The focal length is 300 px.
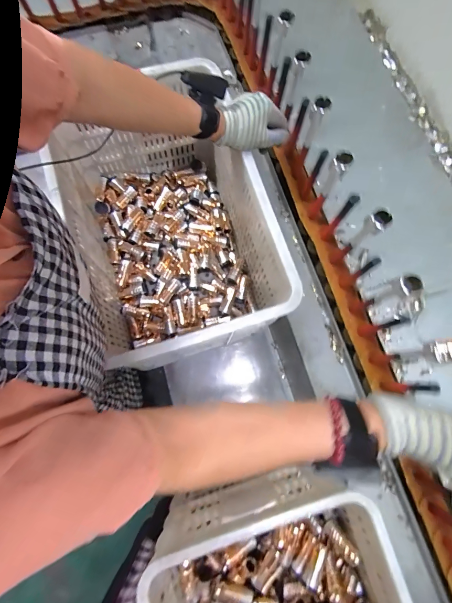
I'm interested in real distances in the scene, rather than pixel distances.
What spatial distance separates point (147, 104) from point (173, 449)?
0.409 meters

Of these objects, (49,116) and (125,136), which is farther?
(125,136)

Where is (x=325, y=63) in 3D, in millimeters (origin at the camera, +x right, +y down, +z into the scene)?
(293, -698, 886)

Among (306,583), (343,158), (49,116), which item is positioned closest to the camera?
(49,116)

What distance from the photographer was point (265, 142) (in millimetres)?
523

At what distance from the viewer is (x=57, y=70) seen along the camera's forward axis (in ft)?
1.020

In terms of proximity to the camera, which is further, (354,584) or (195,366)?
(195,366)

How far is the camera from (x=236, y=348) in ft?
2.538

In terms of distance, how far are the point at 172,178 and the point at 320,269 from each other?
477mm

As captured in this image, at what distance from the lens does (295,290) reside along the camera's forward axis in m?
0.481

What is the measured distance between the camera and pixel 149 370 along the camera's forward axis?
0.742 metres

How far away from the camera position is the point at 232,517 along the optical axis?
0.481 m

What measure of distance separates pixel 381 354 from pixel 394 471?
210 millimetres

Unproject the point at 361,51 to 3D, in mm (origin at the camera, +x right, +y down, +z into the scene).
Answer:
(364, -674, 815)

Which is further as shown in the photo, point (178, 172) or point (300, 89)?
point (300, 89)

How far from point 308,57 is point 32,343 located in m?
0.588

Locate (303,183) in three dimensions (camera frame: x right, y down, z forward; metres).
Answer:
(0.169, -0.259, 0.662)

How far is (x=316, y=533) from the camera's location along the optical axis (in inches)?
22.22

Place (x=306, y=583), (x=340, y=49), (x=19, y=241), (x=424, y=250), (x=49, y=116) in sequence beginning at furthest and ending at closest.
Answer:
(x=340, y=49), (x=424, y=250), (x=306, y=583), (x=49, y=116), (x=19, y=241)

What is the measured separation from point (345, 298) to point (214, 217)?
0.375m

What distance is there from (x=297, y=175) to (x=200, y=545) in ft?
2.277

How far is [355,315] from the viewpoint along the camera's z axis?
58.7 centimetres

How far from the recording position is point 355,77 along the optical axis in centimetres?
85.0
